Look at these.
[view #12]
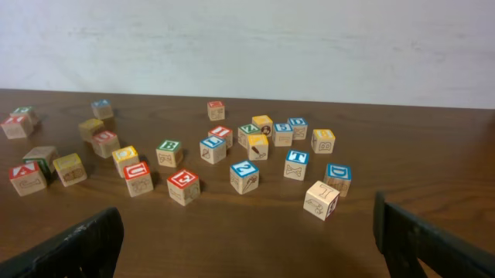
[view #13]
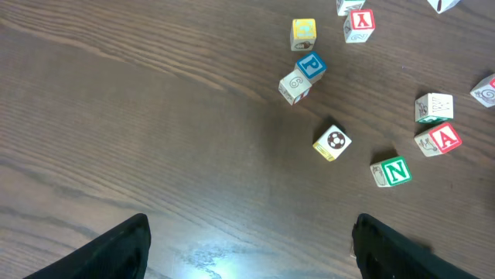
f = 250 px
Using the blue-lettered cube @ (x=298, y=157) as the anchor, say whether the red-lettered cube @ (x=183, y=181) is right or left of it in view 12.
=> left
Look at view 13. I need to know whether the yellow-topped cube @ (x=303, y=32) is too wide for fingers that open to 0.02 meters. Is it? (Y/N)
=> Y
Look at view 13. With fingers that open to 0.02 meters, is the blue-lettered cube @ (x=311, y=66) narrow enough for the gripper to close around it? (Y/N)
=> N
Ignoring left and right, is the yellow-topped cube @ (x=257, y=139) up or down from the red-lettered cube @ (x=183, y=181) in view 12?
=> up
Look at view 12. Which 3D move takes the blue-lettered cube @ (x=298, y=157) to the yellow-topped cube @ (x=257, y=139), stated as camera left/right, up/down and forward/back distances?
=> 0.057 meters left, then 0.025 meters up, then 0.038 meters forward
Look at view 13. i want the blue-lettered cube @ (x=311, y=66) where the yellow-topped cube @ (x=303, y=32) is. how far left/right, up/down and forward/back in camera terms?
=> 0.009 meters left, then 0.049 meters up, then 0.011 meters forward
